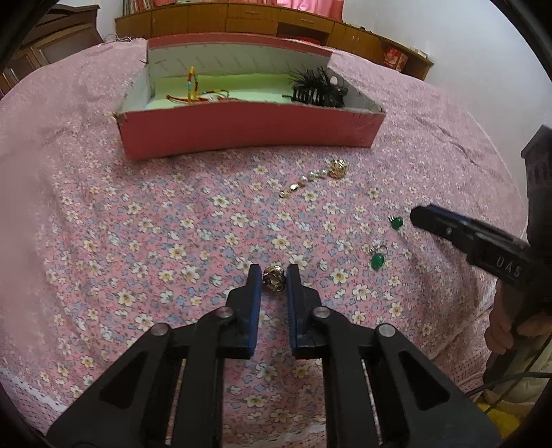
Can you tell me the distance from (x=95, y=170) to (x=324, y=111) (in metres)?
0.215

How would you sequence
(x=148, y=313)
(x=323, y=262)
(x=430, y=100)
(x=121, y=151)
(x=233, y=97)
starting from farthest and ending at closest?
(x=430, y=100), (x=233, y=97), (x=121, y=151), (x=323, y=262), (x=148, y=313)

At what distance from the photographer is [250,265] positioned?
4.61 inches

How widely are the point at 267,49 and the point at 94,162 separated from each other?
10.20 inches

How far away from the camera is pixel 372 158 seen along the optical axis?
0.217m

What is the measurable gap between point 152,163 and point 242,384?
177mm

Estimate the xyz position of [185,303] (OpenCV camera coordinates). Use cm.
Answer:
(-5.0, 4.8, 10.8)

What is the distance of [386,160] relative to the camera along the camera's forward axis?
22.2 cm

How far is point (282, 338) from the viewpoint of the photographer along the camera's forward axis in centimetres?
10.8

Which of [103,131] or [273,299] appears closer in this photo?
[273,299]

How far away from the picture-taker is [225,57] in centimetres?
22.0

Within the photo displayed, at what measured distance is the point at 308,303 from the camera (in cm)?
8.2

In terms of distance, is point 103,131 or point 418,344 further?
point 103,131

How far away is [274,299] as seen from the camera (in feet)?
0.393

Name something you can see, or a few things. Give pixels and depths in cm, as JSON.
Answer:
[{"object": "red box", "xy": [251, 131], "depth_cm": 16.6}, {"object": "black feathered hair clip", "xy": [317, 91], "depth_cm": 23.9}, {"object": "small gold earring", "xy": [274, 278], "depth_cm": 11.7}]

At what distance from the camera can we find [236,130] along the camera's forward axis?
0.161m

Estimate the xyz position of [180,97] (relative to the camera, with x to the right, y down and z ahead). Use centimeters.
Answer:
(-12.1, -16.1, 22.4)

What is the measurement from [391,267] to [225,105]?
174mm
